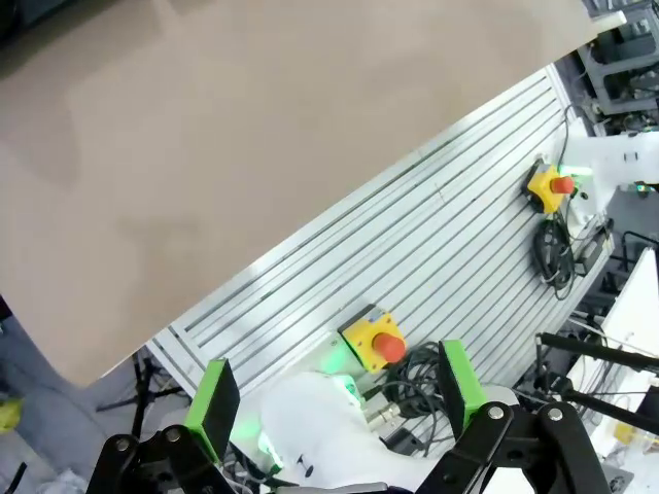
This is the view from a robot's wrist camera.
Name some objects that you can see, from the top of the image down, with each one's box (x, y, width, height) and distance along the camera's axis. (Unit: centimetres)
yellow object: [527, 165, 37, 49]; 67.5 cm
yellow object: [339, 306, 66, 68]; 54.9 cm
black tripod: [535, 332, 124, 102]; 70.1 cm
black tripod: [96, 353, 87, 87]; 83.3 cm
yellow object: [614, 422, 45, 24]; 80.2 cm

